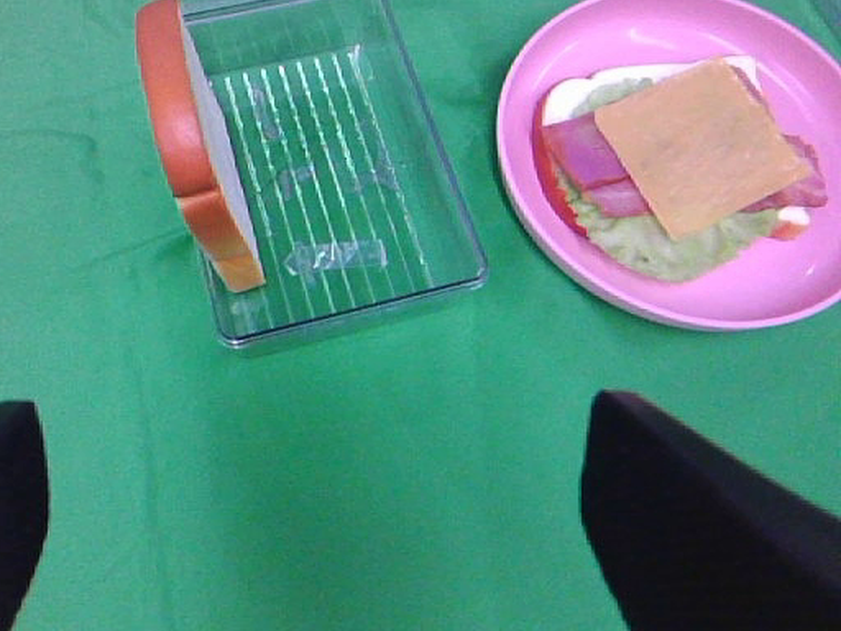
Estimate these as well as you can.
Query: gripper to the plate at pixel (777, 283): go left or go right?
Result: Right.
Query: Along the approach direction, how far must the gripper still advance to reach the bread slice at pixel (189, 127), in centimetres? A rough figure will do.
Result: Looks like 21 centimetres.
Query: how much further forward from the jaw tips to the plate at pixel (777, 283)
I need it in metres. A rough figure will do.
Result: 0.29 metres forward.
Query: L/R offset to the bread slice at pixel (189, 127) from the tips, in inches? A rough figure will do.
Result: Estimate: 2 inches to the left.
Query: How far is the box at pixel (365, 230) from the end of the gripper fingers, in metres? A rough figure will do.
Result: About 0.33 metres.
